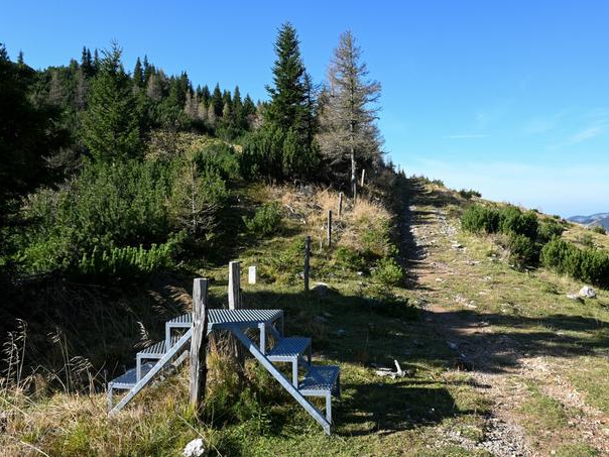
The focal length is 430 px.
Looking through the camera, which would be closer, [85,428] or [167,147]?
[85,428]

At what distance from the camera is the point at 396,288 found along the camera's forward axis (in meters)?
11.3

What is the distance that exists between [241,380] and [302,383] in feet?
2.49

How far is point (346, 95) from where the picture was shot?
888 inches

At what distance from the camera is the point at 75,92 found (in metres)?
44.1

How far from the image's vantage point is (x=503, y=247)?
1599cm

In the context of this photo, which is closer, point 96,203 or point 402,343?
point 402,343

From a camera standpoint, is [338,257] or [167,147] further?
[167,147]

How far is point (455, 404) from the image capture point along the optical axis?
4835 millimetres

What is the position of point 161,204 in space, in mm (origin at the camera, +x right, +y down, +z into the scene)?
(-4306, -732, 13003)

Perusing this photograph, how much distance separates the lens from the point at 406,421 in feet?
14.3

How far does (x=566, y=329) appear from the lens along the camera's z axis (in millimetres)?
8450

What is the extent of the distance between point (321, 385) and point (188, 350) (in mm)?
1408

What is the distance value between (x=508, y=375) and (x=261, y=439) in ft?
12.8

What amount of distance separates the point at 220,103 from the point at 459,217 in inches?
1688

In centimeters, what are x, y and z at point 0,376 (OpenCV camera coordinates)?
(-343, 167, 487)

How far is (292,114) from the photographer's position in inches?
1041

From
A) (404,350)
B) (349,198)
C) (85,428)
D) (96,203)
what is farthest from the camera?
(349,198)

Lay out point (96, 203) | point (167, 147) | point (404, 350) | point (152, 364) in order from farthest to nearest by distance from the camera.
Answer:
point (167, 147)
point (96, 203)
point (404, 350)
point (152, 364)

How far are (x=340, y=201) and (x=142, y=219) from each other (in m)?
7.70

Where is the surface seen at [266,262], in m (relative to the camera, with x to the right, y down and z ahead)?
(-1.05, 0.96, 12.01)

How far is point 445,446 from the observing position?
12.7 feet

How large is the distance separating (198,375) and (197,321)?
0.52m
